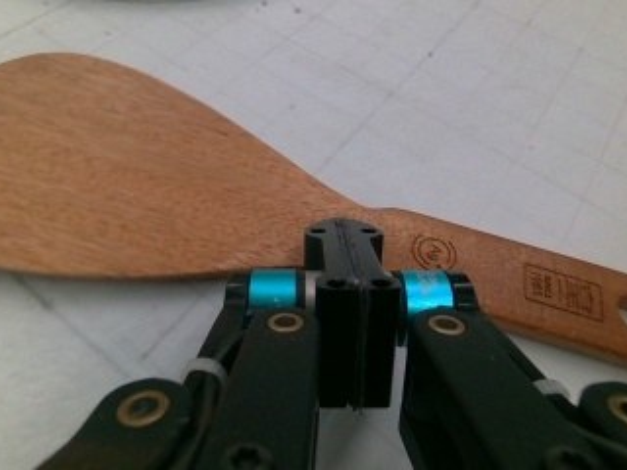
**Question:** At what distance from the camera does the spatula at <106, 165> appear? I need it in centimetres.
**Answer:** 10.3 centimetres

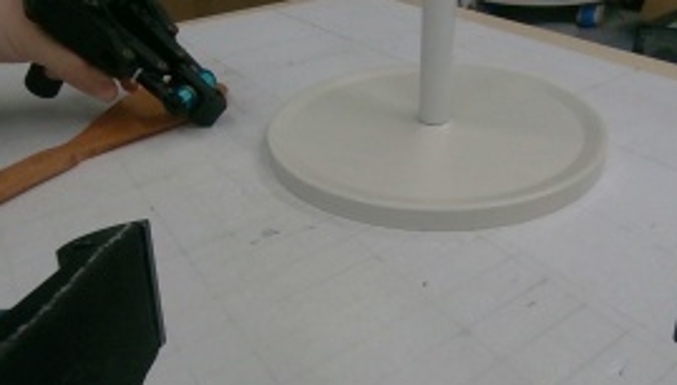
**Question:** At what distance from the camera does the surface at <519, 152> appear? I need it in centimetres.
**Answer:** 30.4 centimetres

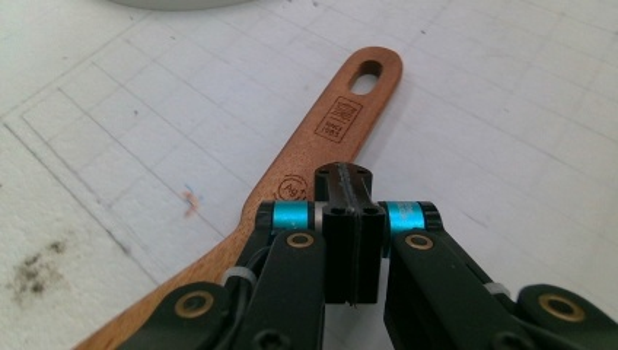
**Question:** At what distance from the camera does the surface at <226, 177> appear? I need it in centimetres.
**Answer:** 12.1 centimetres

